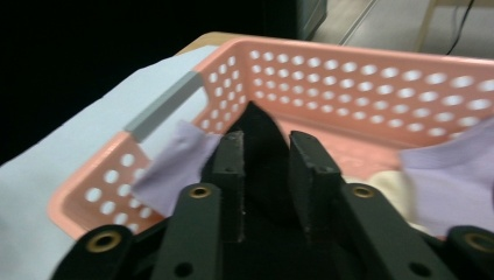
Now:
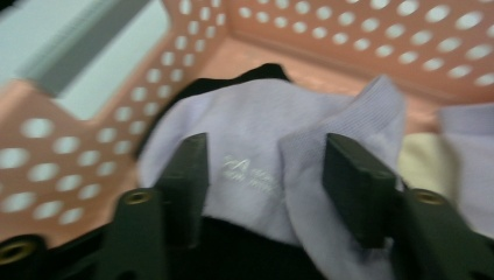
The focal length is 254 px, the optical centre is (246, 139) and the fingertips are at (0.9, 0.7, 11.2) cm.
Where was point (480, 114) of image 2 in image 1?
[429, 153]
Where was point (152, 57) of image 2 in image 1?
[195, 123]
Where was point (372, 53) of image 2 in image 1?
[350, 117]
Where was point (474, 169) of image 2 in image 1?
[426, 192]
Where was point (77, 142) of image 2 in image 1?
[145, 173]
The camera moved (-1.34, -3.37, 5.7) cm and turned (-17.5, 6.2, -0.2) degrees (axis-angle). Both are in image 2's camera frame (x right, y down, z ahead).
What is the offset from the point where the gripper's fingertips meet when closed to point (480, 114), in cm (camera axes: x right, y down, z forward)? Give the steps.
Same point in image 1: (429, 153)
Lens distortion: small
Corrected for the turn = (429, 153) rotated by (17.5, -6.2, 0.2) degrees = (395, 76)
Shift in x = 395 - 480 = -85 px
Pixels from centre = 395 - 246 = 149 px
Depth = (focal length × move right - pixels from centre × move ahead) / shift = (254 × (-1.34) - 149 × 5.7) / (-85) = (-340.36 - 849.3) / (-85) = -1189.66 / (-85) = 14.0 cm
Right of the camera = (x - centre x) × depth / focal length = (480 - 246) × 14.0 / 254 = 12.9 cm
Down from the camera = (y - centre y) × depth / focal length = (114 - 139) × 14.0 / 254 = -1.4 cm
Offset = (right, down, depth) - fingertips = (12.9, -1.4, 14.0) - (0.9, 0.7, 11.2) = (12.0, -2.1, 2.8) cm
If I closed now, would that point be between the fingertips? no
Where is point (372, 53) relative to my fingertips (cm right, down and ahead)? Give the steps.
Same point in image 1: (350, 117)
Lens distortion: small
Corrected for the turn = (350, 117) rotated by (17.5, -6.2, 0.2) degrees = (326, 37)
Shift in x = 326 - 372 = -46 px
Pixels from centre = 326 - 246 = 80 px
Depth = (focal length × move right - pixels from centre × move ahead) / shift = (254 × (-1.34) - 80 × 5.7) / (-46) = (-340.36 - 456) / (-46) = -796.36 / (-46) = 17.3 cm
Right of the camera = (x - centre x) × depth / focal length = (372 - 246) × 17.3 / 254 = 8.6 cm
Down from the camera = (y - centre y) × depth / focal length = (53 - 139) × 17.3 / 254 = -5.9 cm
Offset = (right, down, depth) - fingertips = (8.6, -5.9, 17.3) - (0.9, 0.7, 11.2) = (7.7, -6.6, 6.1) cm
If I closed now, would that point be between the fingertips? no
